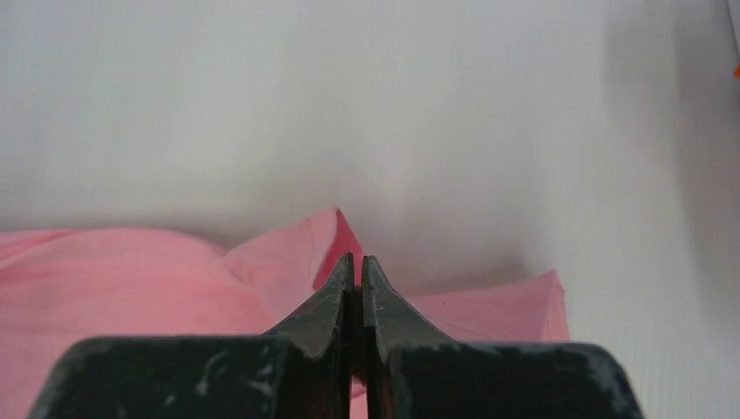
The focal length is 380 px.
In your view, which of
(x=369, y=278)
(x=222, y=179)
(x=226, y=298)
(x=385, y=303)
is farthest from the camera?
(x=222, y=179)

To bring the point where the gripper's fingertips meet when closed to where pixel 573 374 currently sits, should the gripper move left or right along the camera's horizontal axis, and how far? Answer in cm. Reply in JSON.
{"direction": "right", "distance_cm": 2.2}

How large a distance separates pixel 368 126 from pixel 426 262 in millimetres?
112

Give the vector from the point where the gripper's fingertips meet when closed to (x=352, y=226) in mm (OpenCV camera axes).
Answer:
(-9, -10, 127)

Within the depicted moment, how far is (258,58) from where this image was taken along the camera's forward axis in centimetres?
31.1

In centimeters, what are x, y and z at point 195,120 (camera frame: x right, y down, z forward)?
(-14.1, -7.3, 30.3)

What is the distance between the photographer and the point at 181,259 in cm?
26.6

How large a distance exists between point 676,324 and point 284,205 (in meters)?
0.281

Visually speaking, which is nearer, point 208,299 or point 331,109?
point 208,299

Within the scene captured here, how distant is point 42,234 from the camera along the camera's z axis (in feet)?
0.910

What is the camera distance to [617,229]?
0.263m

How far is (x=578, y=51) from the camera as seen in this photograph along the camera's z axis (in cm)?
29.4

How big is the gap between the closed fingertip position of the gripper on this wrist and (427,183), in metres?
0.144

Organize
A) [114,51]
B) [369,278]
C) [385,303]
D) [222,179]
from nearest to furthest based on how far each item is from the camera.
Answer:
[385,303]
[369,278]
[222,179]
[114,51]

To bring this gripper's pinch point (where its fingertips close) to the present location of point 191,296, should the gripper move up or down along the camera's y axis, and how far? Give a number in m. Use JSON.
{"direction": "down", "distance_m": 0.039}

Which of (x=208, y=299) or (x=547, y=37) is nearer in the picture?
(x=208, y=299)

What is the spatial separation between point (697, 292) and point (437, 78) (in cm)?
23.6

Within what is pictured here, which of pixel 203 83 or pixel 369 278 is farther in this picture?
pixel 203 83

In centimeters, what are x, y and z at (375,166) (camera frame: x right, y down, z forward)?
(0.4, -3.4, 28.5)

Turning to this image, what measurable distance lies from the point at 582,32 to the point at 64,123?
43.0 centimetres

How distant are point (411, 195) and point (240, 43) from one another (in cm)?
19.4

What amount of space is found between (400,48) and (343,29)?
51mm

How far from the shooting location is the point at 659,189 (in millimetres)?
267

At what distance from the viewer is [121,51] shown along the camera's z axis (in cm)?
32.1

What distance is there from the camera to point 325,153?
0.949 feet

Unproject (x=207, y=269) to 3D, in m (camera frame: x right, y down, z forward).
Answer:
(-0.115, 0.040, 0.264)

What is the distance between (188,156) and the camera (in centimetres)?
29.7
